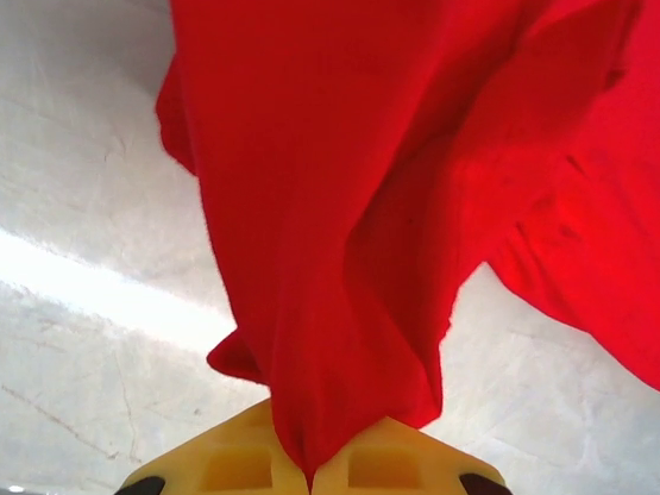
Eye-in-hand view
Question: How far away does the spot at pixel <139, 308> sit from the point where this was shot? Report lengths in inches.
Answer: 6.5

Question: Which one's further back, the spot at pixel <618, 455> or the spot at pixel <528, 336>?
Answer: spot at pixel <618, 455>

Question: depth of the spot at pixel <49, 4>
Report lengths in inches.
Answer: 4.8

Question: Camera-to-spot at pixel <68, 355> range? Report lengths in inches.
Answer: 6.3

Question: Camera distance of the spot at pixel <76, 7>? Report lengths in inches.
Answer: 4.9

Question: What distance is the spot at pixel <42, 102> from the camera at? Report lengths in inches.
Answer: 5.1

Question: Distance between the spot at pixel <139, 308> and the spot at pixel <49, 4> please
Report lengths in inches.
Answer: 3.9

